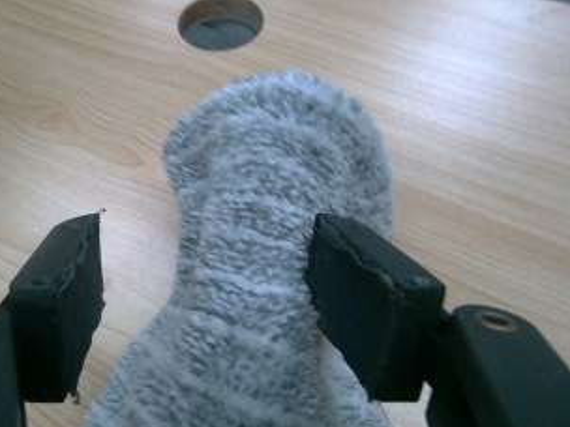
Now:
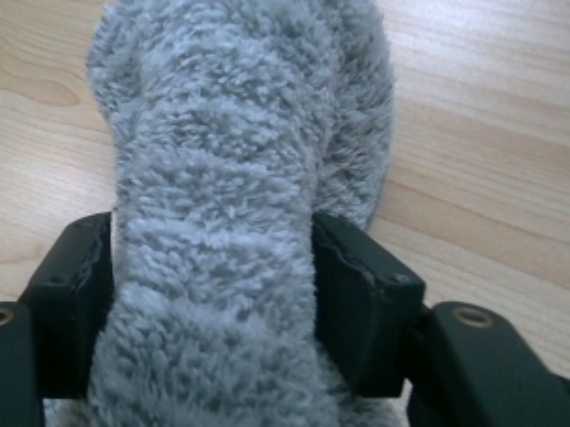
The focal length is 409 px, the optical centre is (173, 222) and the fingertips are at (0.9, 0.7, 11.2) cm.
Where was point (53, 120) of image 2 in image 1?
[121, 177]
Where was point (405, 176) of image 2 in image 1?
[406, 247]
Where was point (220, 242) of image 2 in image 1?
[262, 290]
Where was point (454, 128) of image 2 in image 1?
[445, 212]
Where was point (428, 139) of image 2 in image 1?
[423, 219]
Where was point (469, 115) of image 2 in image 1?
[457, 202]
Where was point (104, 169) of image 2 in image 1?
[162, 222]
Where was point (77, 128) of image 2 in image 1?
[141, 186]
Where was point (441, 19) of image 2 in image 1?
[436, 121]
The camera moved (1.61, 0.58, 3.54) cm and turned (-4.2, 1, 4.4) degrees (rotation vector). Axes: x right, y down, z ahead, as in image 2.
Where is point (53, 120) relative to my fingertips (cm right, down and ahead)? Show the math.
Match in image 1: (121, 177)
Lens distortion: small
Without the rotation = (121, 177) rotated by (4.2, -1, -4.4) degrees = (109, 151)
Parallax in x = 109 - 53 = 56 px
Pixels from centre = 109 - 173 = -64 px
Depth = (focal length * move right - pixels from centre * move ahead) / parallax = (409 * 1.61 - (-64) * 3.54) / 56 = (658.49 - (-226.56)) / 56 = 885.05 / 56 = 15.8 cm
Right of the camera = (x - centre x) * depth / focal length = (53 - 173) * 15.8 / 409 = -4.6 cm
Down from the camera = (y - centre y) * depth / focal length = (120 - 222) * 15.8 / 409 = -3.9 cm
Offset = (right, down, depth) - fingertips = (-4.6, -3.9, 15.8) - (0.9, 0.7, 11.2) = (-5.5, -4.6, 4.6) cm
Between the fingers? no
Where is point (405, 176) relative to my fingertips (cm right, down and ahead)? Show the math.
Match in image 1: (406, 247)
Lens distortion: small
Without the rotation = (406, 247) rotated by (4.2, -1, -4.4) degrees = (397, 199)
Parallax in y = 199 - 176 = 23 px
Pixels from centre = 199 - 222 = -23 px
Depth = (focal length * move down - pixels from centre * move ahead) / parallax = (409 * 0.58 - (-23) * 3.54) / 23 = (237.22 - (-81.42)) / 23 = 318.64 / 23 = 13.9 cm
Right of the camera = (x - centre x) * depth / focal length = (405 - 173) * 13.9 / 409 = 7.9 cm
Down from the camera = (y - centre y) * depth / focal length = (176 - 222) * 13.9 / 409 = -1.6 cm
Offset = (right, down, depth) - fingertips = (7.9, -1.6, 13.9) - (0.9, 0.7, 11.2) = (7.0, -2.3, 2.7) cm
Between the fingers? no
